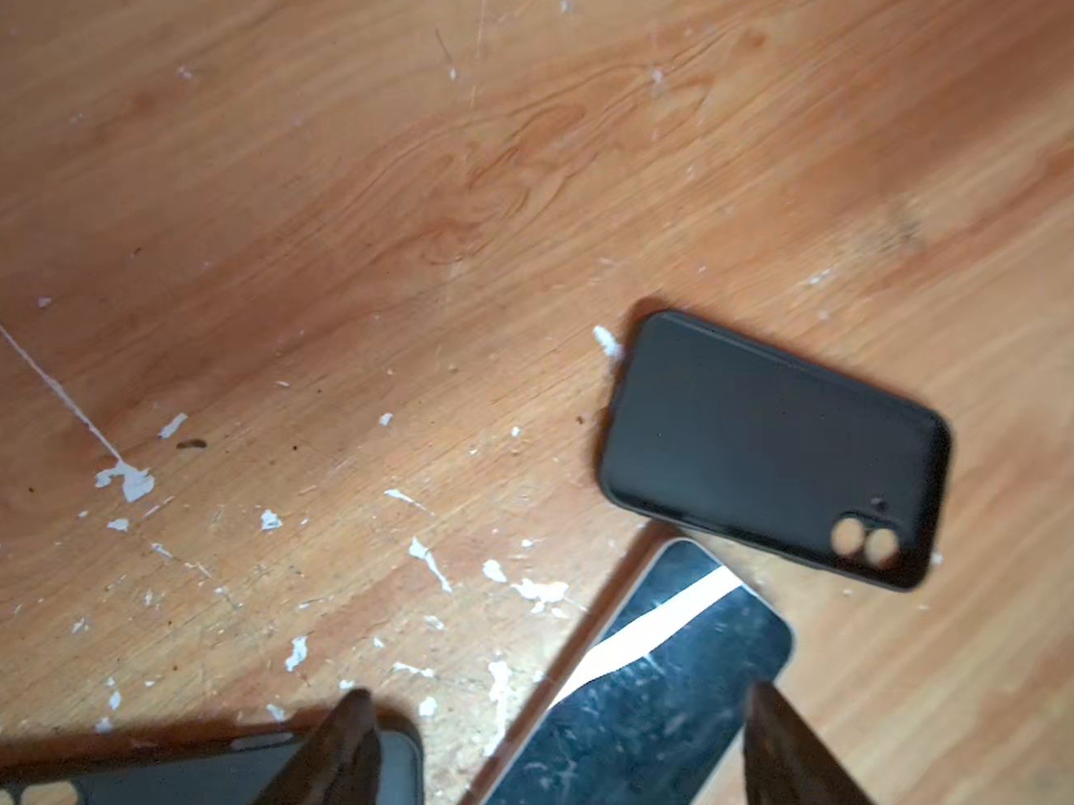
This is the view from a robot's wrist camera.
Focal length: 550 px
Vertical direction in the photo, the glossy black-screened phone to the matte black phone case at (x=763, y=447): up.
For horizontal centring in the image, the matte black phone case at (x=763, y=447) has to move to the left.
